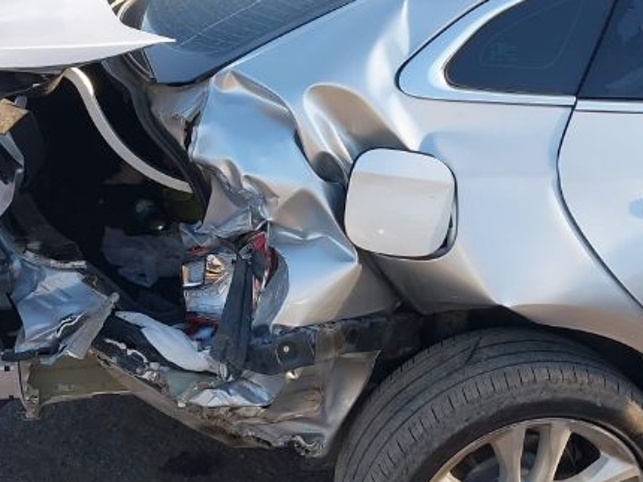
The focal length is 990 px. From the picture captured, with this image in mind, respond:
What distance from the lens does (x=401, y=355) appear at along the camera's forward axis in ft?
7.87

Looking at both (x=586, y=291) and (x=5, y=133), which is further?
(x=5, y=133)

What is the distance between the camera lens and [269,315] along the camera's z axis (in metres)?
2.18

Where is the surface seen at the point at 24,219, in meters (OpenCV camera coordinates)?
(-0.82, -0.06, 2.75)

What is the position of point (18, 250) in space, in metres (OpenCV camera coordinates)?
(-0.82, 0.03, 2.67)

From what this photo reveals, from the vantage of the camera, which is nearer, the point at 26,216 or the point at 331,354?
the point at 331,354

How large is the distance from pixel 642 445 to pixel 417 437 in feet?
1.77

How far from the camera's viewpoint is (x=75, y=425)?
3.37 m

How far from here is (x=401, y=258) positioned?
2.11m

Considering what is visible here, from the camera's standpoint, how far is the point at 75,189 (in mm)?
3068

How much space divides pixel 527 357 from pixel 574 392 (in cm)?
13

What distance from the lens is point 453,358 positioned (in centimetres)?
226

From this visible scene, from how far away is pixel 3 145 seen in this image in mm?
2498

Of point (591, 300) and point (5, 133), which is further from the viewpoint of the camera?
point (5, 133)

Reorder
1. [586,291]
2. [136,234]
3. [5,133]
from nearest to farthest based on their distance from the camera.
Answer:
[586,291] < [5,133] < [136,234]

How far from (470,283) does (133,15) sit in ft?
5.04

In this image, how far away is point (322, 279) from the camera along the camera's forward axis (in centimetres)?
214

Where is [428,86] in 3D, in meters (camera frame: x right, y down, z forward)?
(0.23, -0.34, 2.17)

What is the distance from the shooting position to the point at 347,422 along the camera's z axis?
2446mm

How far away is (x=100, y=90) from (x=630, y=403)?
5.52 ft

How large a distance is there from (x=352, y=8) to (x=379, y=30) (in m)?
0.12

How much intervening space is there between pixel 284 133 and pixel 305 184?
135mm

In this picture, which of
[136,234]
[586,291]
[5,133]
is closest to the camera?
[586,291]
